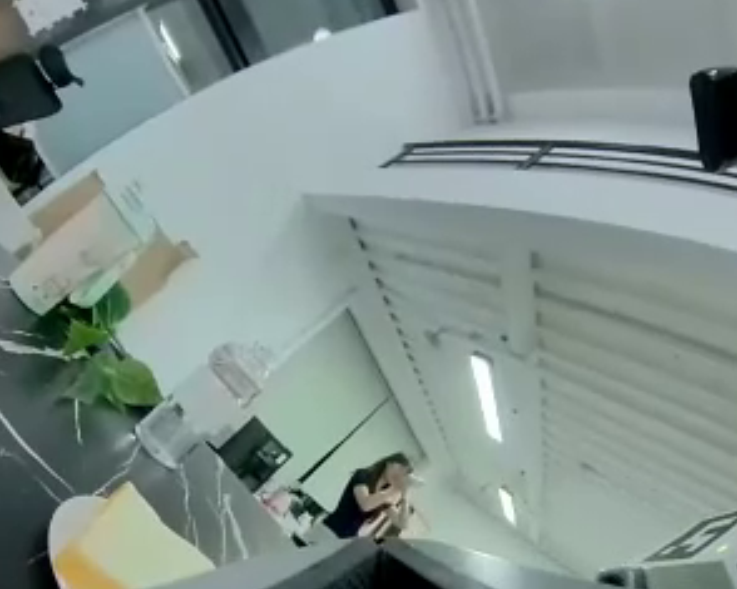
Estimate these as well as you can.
* **the spot at (264, 417) depth (from camera):** 3.77 m
* **lens-to-spot at (577, 387) distance:** 2.63 m
* **measured distance the spot at (685, 427) to the spot at (577, 387):** 0.84 m
* **camera range to the spot at (432, 134):** 4.18 m
* **the spot at (600, 402)-to-spot at (279, 389) depth gap:** 1.31 m
* **farther item, the spot at (685, 427) vs the spot at (274, 28):** the spot at (274, 28)
